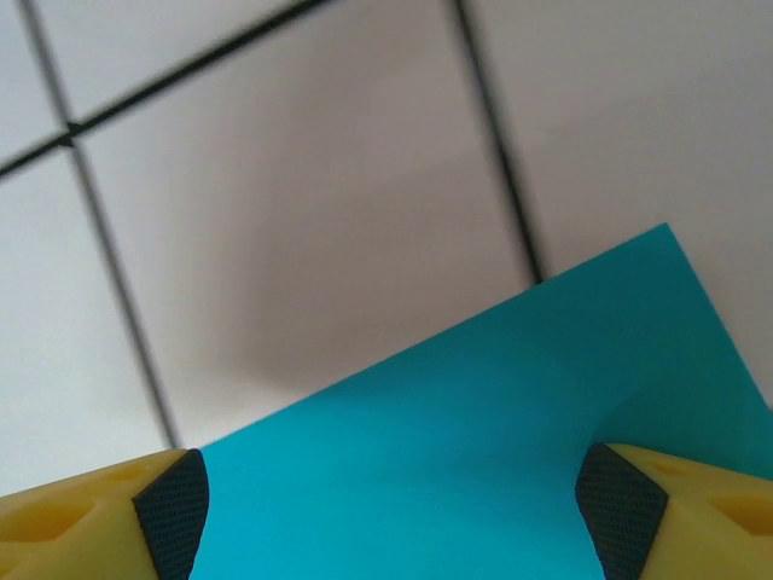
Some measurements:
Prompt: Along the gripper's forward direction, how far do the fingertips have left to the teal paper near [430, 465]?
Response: 0.3 in

